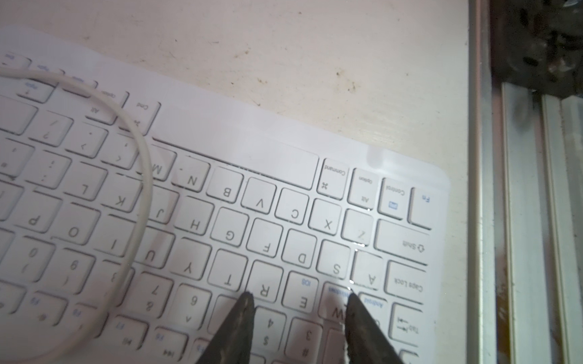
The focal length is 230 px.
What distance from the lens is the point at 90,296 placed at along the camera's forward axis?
0.094m

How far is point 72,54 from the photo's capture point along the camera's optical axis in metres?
0.118

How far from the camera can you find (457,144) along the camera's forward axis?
0.430ft

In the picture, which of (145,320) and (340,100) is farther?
(340,100)

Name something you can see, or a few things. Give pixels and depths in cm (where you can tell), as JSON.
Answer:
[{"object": "white keyboard", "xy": [239, 176], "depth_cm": 11.1}, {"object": "metal rail", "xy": [518, 224], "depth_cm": 12.3}, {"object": "thin white cable", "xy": [144, 176]}]

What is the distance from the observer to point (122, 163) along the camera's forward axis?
10.7 cm

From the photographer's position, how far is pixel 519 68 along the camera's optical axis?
0.449 feet

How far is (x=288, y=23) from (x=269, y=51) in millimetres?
23

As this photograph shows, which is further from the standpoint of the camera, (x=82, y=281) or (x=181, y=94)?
(x=181, y=94)

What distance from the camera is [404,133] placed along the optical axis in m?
0.129

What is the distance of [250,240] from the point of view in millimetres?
104

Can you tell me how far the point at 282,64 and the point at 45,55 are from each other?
0.121 m

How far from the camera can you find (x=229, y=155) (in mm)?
113

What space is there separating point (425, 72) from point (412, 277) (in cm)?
11.7

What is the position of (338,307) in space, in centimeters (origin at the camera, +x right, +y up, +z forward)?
(2.1, -5.3, 10.2)

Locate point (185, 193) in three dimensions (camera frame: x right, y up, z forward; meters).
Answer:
(-0.050, -0.005, 0.108)

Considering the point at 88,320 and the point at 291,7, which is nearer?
the point at 88,320

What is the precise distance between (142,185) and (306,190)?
7.7 centimetres
